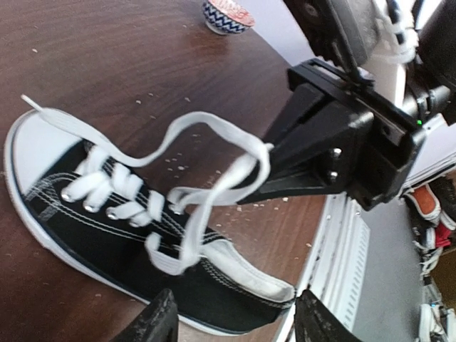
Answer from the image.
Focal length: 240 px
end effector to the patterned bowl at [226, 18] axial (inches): 15.1
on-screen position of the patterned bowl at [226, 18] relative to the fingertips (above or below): above
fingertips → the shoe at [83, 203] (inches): 4.5
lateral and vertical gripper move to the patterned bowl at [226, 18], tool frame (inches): 0.7 to the left, 7.7 up
